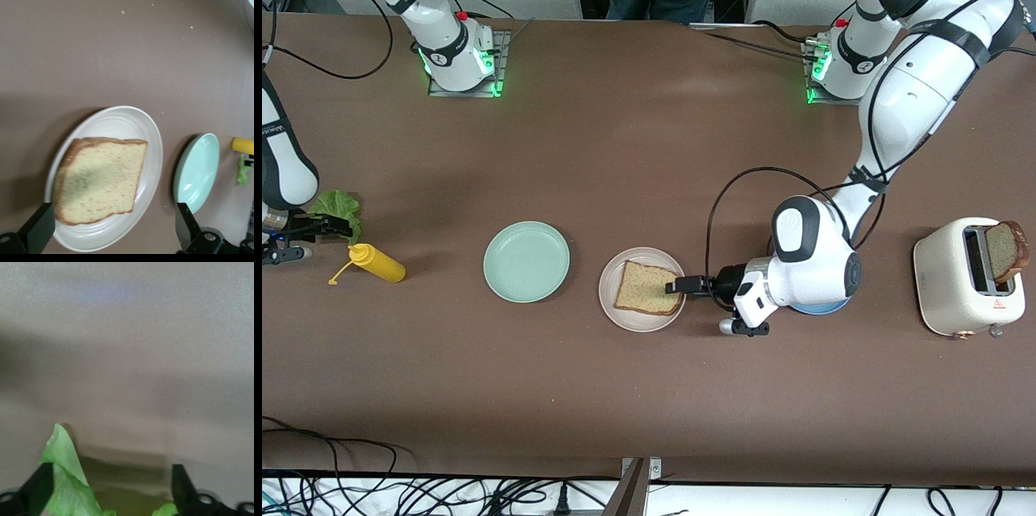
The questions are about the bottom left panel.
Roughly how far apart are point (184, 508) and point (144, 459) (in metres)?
0.048

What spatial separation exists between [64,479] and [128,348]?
10.3 centimetres

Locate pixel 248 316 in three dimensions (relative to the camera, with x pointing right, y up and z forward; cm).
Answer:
(7.2, 4.3, 12.8)

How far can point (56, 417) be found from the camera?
15.5cm

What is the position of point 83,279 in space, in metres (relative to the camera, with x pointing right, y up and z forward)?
(-0.026, 0.065, 0.130)

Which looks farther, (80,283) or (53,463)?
(53,463)

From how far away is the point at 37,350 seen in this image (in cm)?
14.3

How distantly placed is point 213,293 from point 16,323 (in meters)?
0.122

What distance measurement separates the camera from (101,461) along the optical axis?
0.529 ft

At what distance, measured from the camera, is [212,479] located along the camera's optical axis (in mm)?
158

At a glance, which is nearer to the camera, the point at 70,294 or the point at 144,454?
the point at 70,294

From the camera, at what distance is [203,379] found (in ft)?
0.458

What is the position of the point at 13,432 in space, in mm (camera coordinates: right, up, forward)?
(-84, -32, 161)

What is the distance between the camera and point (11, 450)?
0.541ft

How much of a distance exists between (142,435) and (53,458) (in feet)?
0.211

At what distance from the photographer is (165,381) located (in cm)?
14.2

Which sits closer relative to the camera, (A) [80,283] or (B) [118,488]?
(A) [80,283]

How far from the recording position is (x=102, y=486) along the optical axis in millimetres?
166

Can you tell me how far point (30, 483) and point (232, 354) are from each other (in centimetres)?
14.2

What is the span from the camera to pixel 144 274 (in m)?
0.127

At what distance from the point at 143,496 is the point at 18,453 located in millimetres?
101
